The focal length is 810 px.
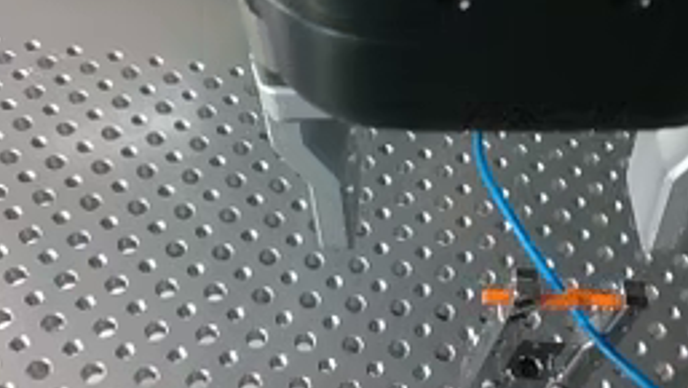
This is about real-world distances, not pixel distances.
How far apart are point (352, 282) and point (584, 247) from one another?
0.380 ft

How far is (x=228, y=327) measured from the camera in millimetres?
349

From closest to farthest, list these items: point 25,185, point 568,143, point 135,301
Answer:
1. point 135,301
2. point 25,185
3. point 568,143

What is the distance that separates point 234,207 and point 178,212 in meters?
0.025

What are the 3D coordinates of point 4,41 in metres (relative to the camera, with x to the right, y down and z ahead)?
(-0.168, -0.076, 0.429)

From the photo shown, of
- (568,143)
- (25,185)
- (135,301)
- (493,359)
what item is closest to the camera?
(493,359)

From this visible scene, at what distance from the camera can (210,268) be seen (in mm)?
364

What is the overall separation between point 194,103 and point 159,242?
0.271ft

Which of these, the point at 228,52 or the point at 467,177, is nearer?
the point at 467,177

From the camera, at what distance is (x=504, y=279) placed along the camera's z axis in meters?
0.372

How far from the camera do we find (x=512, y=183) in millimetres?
405

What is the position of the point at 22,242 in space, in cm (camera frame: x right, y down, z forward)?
(-13.5, 2.0, 36.6)

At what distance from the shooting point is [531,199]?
0.401 meters

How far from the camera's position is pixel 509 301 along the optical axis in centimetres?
18.1

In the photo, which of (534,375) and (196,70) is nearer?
(534,375)

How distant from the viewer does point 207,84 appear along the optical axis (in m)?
0.429

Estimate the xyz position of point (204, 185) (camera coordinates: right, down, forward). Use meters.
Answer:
(-0.064, -0.004, 0.389)

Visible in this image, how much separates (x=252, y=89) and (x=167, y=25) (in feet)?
0.200

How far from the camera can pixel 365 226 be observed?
38.5 cm

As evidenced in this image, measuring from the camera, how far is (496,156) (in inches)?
16.37

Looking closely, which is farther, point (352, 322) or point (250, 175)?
point (250, 175)

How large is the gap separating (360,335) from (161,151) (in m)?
0.132

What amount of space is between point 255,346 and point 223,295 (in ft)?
0.090
